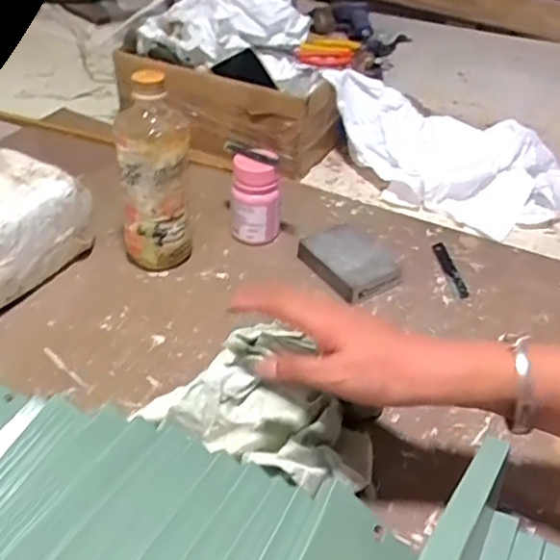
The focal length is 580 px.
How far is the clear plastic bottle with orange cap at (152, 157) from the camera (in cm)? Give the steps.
Edge pixels: (149, 68), (154, 271)
True size across the view ≈ 20.9 cm
Size in pixels = √((154 - 149)² + (271 - 68)²) = 203 px
Depth = focal length · true size / size in pixels = 580 · 20.9 / 203 = 59.7 cm
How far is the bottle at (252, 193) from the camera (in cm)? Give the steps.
Edge pixels: (253, 159), (251, 245)
True size across the view ≈ 10.0 cm
Size in pixels = √((253 - 251)² + (245 - 159)²) = 86 px
Depth = focal length · true size / size in pixels = 580 · 10.0 / 86 = 67.4 cm
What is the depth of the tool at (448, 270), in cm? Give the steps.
Edge pixels: (435, 243), (465, 298)
True size across the view ≈ 7.2 cm
Size in pixels = √((465 - 435)² + (298 - 243)²) = 63 px
Depth = focal length · true size / size in pixels = 580 · 7.2 / 63 = 66.3 cm
